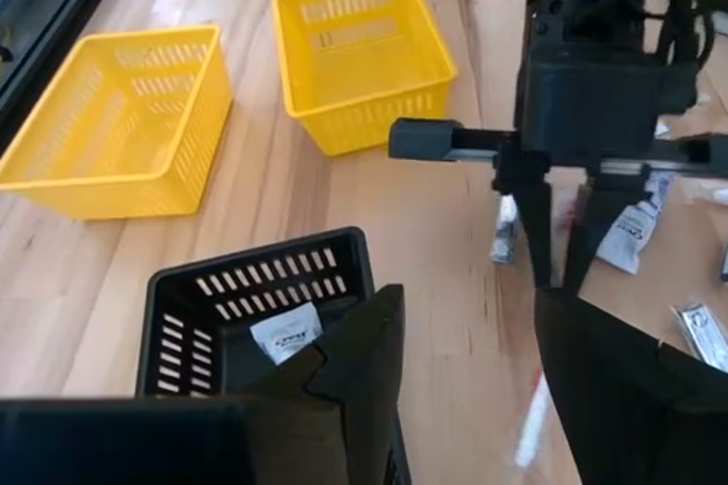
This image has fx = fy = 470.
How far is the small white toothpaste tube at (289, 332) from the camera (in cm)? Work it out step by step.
Physical size ≈ 3.4 cm
Endpoints: (260, 347), (318, 318)
Size in pixels = √((318 − 260)² + (347 − 318)²) = 65 px
Distance from the camera = focal length × physical size ÷ size in pixels = 470 × 3.4 ÷ 65 = 24.6 cm
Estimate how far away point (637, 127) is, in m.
0.170
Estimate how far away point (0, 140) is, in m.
0.376
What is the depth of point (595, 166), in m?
0.219
